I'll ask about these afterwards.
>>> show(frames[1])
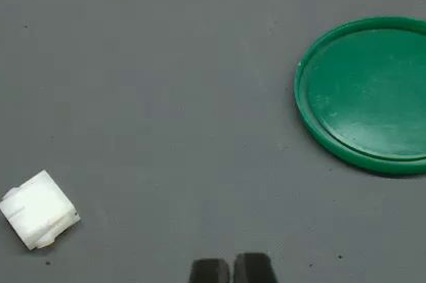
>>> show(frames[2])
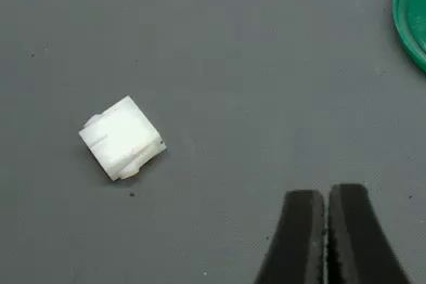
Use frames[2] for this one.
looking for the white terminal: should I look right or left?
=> left
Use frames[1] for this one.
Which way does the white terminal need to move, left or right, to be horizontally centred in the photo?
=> right
